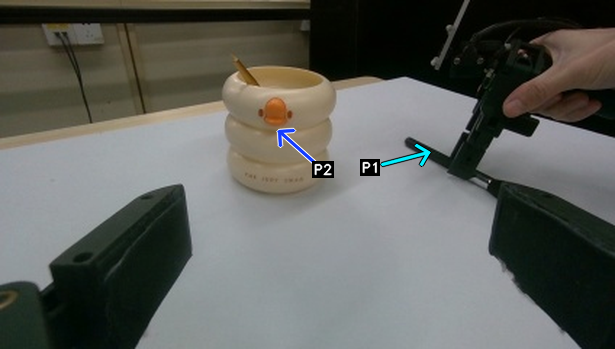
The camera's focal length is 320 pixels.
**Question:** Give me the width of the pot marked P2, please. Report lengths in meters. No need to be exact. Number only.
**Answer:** 0.10

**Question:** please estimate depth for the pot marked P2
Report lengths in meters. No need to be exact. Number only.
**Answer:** 0.26

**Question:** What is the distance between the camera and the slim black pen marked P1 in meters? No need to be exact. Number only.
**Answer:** 0.37

